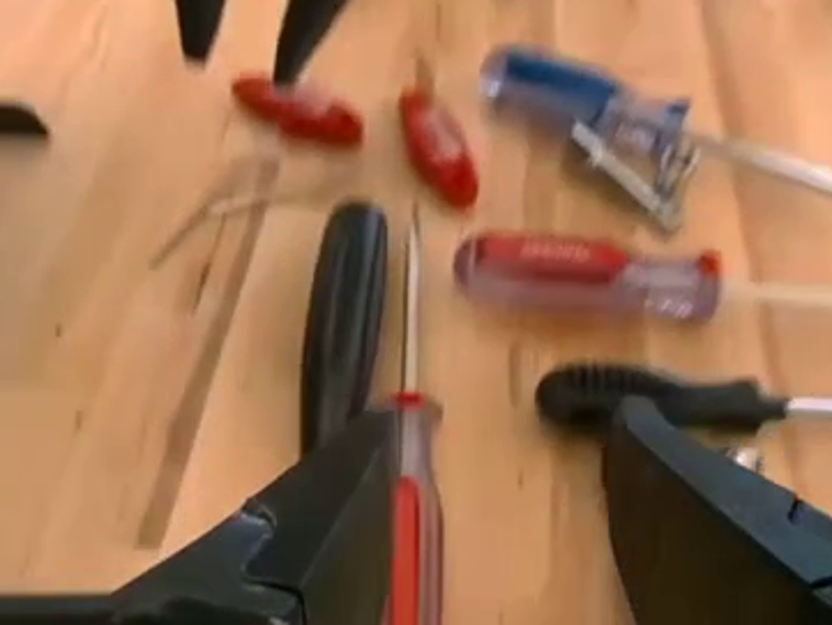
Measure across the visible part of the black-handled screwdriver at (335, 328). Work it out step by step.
Real size ≈ 2.7 cm
Endpoints: (308, 324), (378, 335)
Size in the image = √((378 − 308)² + (335 − 324)²) = 71 px
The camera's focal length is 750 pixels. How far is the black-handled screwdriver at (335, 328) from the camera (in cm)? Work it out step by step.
Distance = focal length × real size ÷ size in the image = 750 × 2.7 ÷ 71 = 28.5 cm
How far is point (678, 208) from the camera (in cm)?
35.2
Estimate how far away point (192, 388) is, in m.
0.293
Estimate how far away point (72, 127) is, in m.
0.379
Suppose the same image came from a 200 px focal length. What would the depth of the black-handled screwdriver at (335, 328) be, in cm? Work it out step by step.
Distance = focal length × real size ÷ size in the image = 200 × 2.7 ÷ 71 = 7.6 cm
